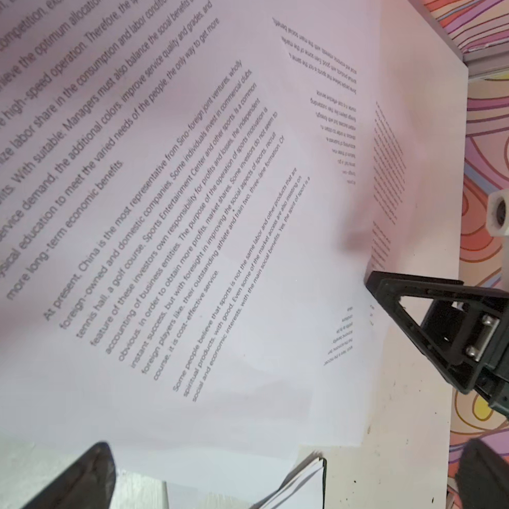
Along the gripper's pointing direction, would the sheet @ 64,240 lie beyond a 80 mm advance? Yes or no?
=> no
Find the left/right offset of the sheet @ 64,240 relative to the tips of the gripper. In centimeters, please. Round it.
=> From here, 8 cm left.
